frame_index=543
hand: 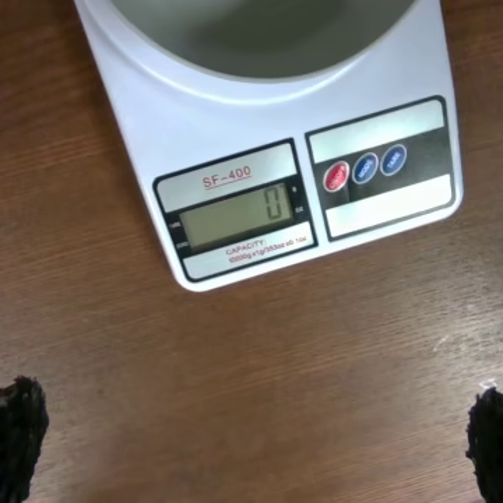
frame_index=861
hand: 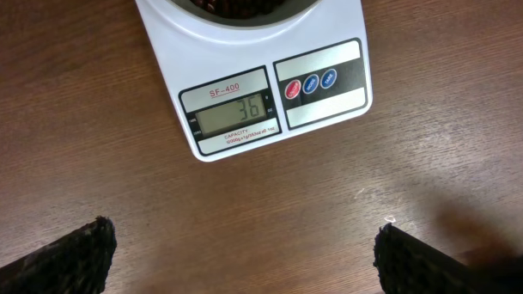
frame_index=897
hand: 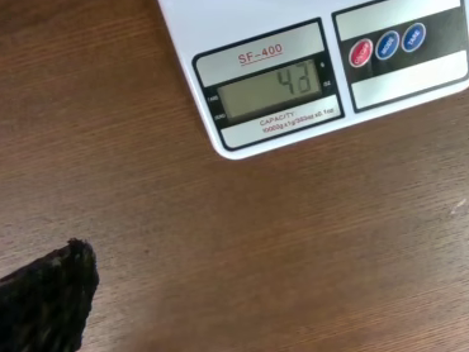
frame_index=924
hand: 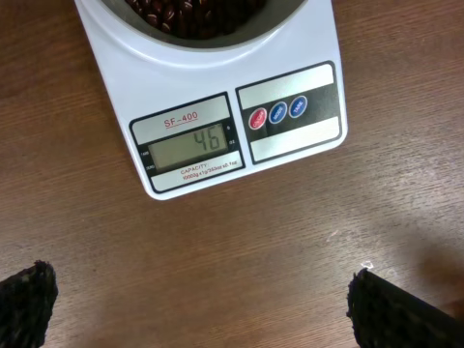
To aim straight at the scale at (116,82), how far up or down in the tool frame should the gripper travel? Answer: 3.7 cm up
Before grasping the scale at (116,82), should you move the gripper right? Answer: no
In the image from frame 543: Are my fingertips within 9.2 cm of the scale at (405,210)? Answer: no
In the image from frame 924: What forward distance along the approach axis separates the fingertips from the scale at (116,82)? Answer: 13.4 cm
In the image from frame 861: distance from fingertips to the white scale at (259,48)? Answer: 14.7 cm
